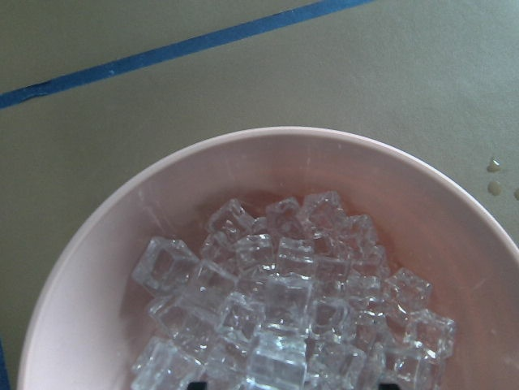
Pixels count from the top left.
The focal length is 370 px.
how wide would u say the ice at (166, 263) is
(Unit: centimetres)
It measures about 2.7 cm.
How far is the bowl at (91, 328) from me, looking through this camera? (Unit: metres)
0.172 m or so.
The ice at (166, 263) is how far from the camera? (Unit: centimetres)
Its depth is about 19.7 cm.
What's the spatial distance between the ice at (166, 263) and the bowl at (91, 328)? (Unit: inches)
It comes to 1.8 in.
